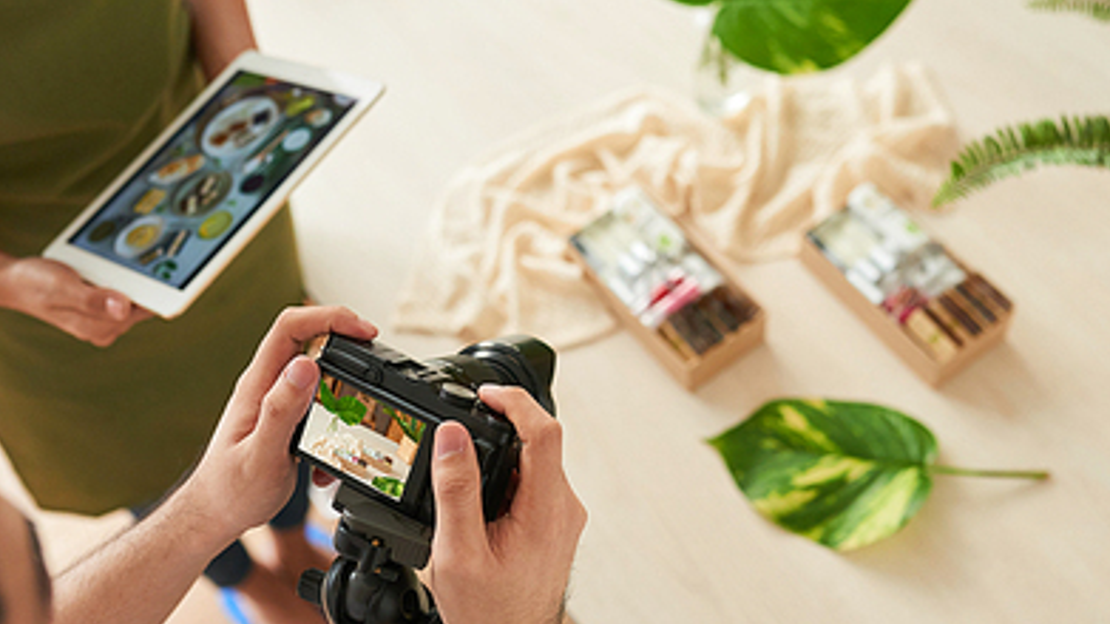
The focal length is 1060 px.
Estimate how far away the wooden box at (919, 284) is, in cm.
123.7
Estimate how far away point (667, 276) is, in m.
1.272
